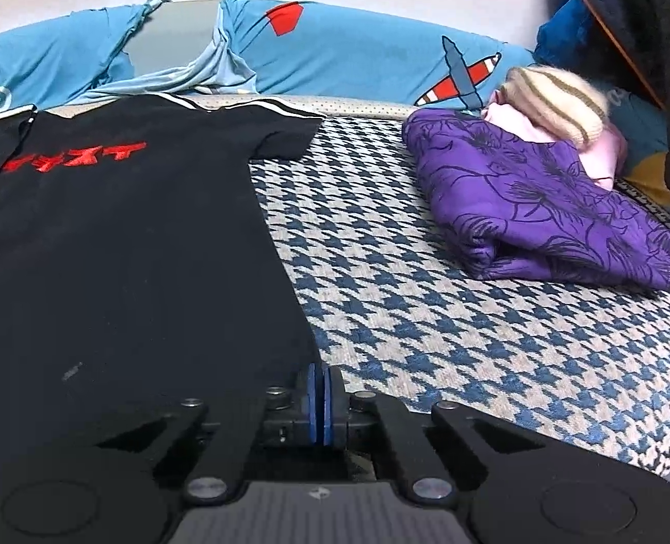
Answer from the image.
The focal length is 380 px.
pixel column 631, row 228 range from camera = 29.5 centimeters
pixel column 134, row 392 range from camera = 15.1 centimeters
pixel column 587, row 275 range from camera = 24.6 centimeters
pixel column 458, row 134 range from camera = 35.5 centimeters
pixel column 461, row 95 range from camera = 58.1 centimeters
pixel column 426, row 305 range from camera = 22.3 centimeters
